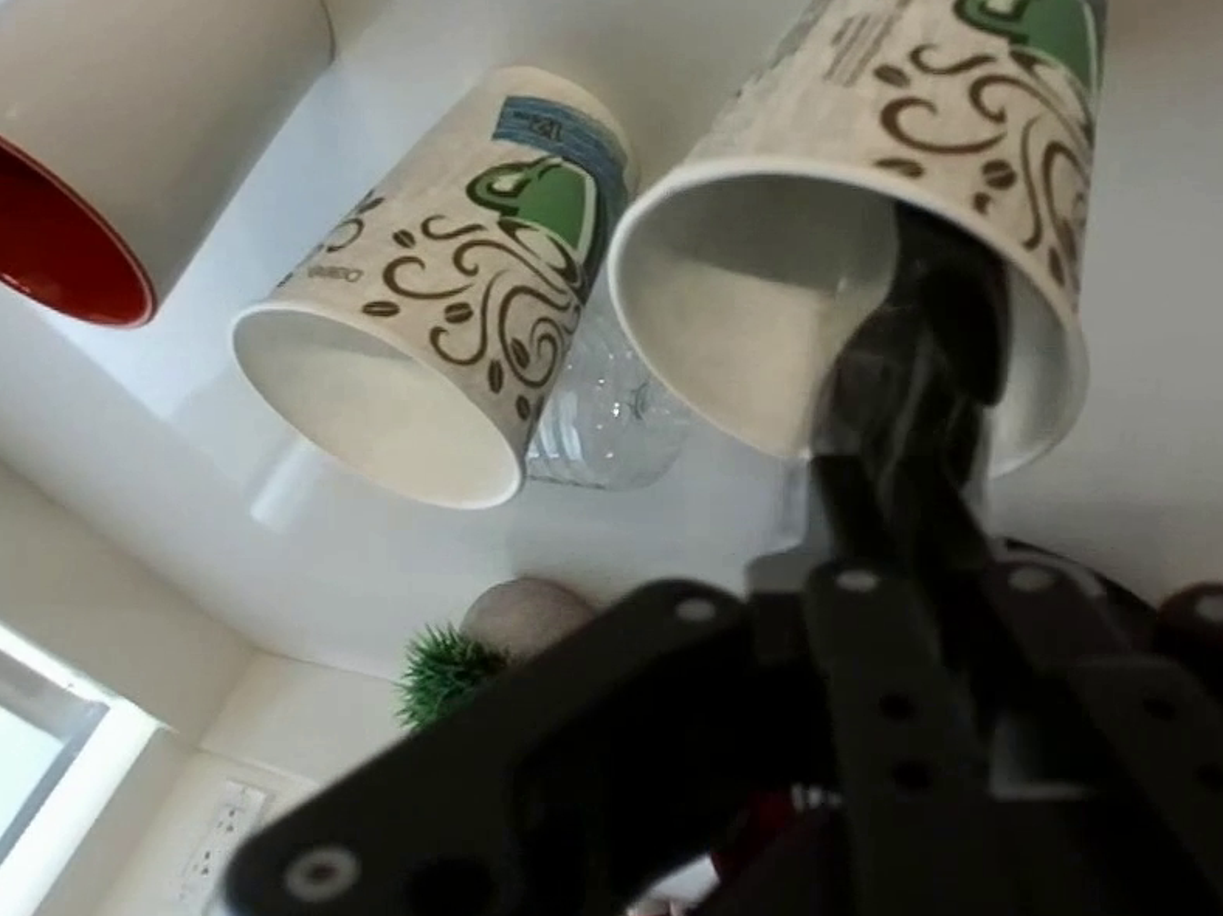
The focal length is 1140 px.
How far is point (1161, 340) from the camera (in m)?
0.330
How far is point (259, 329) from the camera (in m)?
0.304
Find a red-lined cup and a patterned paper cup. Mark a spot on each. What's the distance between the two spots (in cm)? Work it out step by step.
Red-lined cup: at (64, 135), depth ≈ 28.2 cm
Patterned paper cup: at (456, 298), depth ≈ 28.4 cm
Difference in the image plane ≈ 10.5 cm
Depth difference = 28.4 − 28.2 = 0.2 cm
Total distance = √(difference in the image plane² + depth difference²) = √(10.5² + 0.2²) = 10.5 cm
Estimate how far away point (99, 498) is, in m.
0.903
